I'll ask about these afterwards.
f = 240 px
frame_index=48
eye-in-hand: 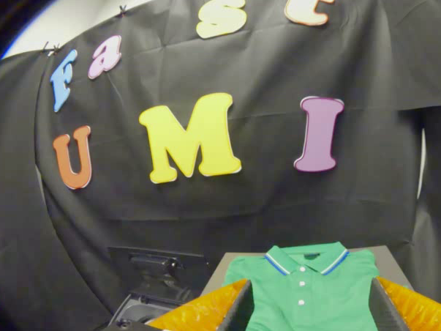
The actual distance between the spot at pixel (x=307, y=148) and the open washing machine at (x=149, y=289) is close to 77 centimetres.
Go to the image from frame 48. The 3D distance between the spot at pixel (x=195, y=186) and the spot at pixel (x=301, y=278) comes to 60 centimetres.
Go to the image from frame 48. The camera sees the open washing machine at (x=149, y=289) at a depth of 68 centimetres.
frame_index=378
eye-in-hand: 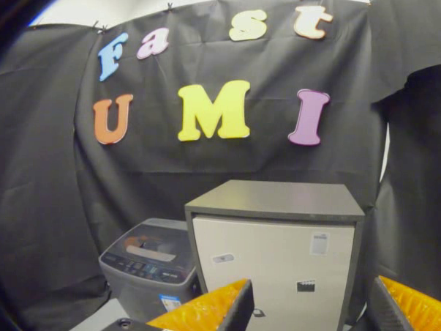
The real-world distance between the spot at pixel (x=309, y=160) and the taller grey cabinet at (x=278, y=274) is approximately 76 centimetres.
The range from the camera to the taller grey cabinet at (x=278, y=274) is 43 centimetres.
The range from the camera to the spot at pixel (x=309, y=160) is 107 centimetres.
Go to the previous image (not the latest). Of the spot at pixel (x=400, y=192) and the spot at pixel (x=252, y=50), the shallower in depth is the spot at pixel (x=400, y=192).
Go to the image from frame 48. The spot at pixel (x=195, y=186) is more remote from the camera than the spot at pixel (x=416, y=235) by 36 centimetres.
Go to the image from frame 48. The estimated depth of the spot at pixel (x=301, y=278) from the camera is 37 centimetres.
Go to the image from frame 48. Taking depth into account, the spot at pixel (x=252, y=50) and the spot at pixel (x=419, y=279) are 106 centimetres apart.
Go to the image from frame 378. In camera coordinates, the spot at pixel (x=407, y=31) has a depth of 47 centimetres.
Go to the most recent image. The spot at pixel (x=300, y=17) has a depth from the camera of 97 centimetres.
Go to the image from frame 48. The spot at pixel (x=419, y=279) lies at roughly 47 centimetres from the camera.
